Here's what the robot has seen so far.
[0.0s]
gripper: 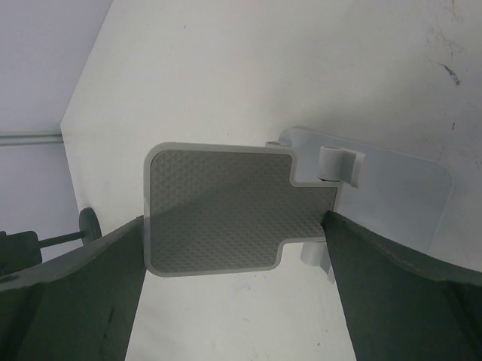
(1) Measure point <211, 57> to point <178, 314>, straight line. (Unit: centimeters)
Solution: 32.8
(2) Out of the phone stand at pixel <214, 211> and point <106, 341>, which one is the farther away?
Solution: phone stand at pixel <214, 211>
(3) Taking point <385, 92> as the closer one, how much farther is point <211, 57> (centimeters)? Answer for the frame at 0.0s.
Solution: 10.7
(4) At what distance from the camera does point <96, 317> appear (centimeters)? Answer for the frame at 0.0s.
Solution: 9.0
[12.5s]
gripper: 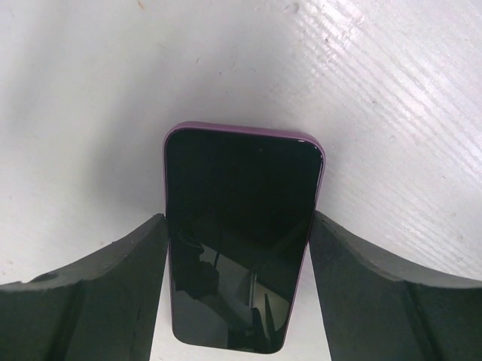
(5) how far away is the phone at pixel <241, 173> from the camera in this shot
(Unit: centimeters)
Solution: 13.2
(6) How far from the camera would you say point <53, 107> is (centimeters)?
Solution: 13.7
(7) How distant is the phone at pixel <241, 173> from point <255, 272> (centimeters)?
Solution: 5.7
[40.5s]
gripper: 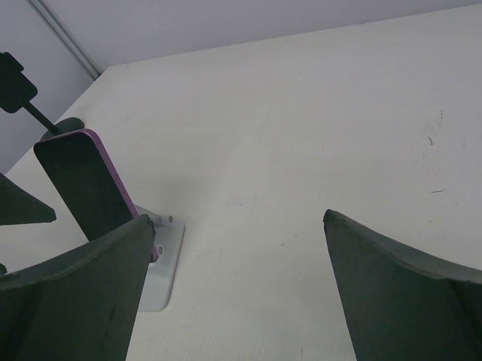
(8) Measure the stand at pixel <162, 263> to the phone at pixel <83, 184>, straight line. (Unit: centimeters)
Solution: 13.1
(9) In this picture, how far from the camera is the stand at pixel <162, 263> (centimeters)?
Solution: 34.7
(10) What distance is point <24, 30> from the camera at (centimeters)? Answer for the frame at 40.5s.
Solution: 71.5
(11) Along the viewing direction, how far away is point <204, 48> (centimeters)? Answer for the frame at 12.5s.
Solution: 12.1
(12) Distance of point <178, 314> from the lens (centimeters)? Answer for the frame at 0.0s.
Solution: 40.0
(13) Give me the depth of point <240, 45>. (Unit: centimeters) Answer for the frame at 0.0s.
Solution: 23.9
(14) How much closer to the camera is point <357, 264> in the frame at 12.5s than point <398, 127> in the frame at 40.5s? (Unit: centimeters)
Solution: 26.8
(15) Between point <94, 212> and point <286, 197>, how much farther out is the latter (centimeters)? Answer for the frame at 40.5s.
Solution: 5.7
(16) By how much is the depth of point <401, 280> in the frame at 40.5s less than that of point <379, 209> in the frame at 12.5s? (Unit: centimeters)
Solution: 6.7
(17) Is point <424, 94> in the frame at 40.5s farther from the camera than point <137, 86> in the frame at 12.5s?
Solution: yep
